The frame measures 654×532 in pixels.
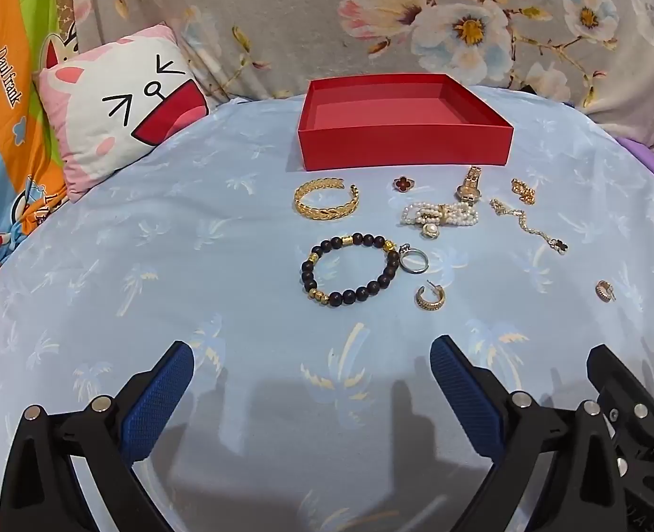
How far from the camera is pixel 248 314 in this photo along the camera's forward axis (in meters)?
0.174

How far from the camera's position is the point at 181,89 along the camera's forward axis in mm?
456

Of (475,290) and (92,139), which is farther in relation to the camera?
(92,139)

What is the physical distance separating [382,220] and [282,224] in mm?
81

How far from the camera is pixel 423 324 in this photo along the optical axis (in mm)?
156

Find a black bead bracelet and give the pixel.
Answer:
(350,271)

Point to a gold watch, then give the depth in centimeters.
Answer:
[468, 184], 24.9 centimeters

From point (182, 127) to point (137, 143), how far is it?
98 mm

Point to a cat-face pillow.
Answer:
(120, 109)

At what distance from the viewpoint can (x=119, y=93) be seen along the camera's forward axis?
14.47 inches

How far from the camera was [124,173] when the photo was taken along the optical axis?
1.349 feet

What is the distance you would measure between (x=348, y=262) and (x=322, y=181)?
0.359 ft

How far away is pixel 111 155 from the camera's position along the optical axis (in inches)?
15.51

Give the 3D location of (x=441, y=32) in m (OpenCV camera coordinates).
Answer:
(0.235, -0.453, 0.402)

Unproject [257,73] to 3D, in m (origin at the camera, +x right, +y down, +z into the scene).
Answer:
(-0.149, -0.428, 0.533)

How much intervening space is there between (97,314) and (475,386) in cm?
25.4

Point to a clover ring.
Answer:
(403, 183)

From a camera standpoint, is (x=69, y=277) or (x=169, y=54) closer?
(x=69, y=277)

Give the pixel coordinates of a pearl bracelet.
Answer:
(440,218)

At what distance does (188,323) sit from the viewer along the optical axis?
0.172 metres

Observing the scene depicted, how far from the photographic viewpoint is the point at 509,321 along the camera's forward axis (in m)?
0.147

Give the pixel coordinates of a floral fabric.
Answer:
(404, 9)

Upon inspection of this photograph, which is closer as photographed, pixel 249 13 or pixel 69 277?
pixel 69 277
